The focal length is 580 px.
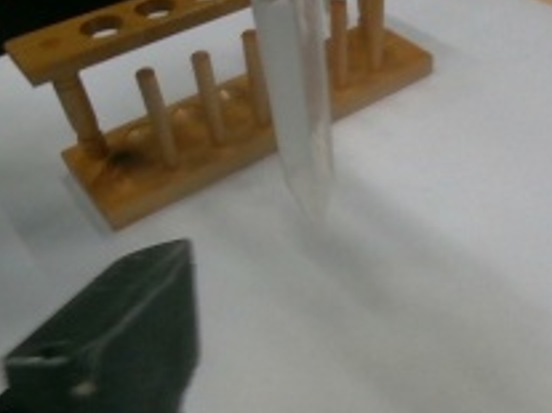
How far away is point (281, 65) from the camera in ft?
0.490

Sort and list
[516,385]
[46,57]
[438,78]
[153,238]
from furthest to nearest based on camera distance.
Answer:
1. [438,78]
2. [153,238]
3. [46,57]
4. [516,385]

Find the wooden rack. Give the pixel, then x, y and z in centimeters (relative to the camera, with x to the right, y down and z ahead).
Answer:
(201, 94), at (-3.9, -6.0, 32.8)

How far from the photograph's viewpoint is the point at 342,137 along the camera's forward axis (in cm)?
36.7

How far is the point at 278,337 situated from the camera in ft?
0.873

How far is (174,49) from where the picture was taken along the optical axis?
1.526ft

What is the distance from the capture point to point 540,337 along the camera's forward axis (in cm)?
24.6

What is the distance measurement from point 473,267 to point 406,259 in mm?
34

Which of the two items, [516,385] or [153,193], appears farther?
[153,193]

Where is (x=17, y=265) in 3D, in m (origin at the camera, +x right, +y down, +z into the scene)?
(-0.131, 0.031, 0.320)

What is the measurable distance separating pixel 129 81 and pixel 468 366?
0.318 meters

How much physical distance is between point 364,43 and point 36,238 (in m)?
0.235

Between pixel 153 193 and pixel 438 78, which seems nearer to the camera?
pixel 153 193

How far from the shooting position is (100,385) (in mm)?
67

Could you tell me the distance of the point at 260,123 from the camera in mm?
358

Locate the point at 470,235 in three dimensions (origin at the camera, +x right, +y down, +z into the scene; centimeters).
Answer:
(10.3, 1.5, 29.5)

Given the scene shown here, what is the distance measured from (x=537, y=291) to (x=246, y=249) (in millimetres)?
148

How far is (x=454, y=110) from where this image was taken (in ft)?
1.225
